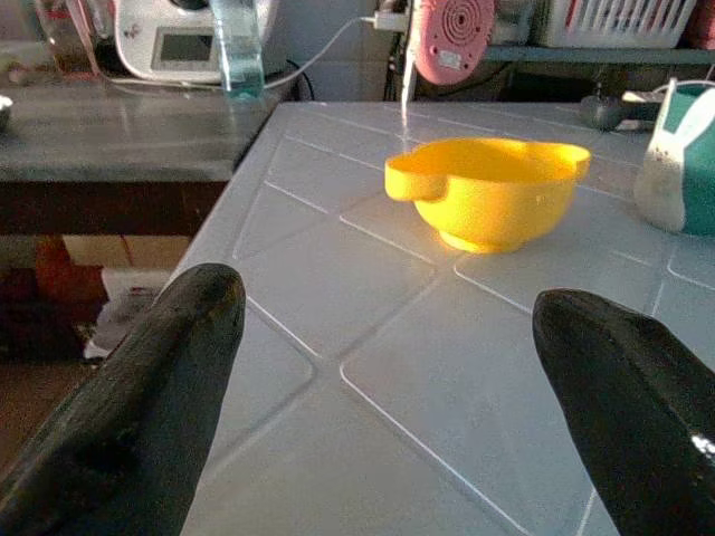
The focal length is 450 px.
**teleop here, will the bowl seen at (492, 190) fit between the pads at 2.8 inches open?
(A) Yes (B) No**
B

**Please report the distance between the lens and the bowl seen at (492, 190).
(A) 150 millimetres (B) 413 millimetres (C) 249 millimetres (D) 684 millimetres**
C

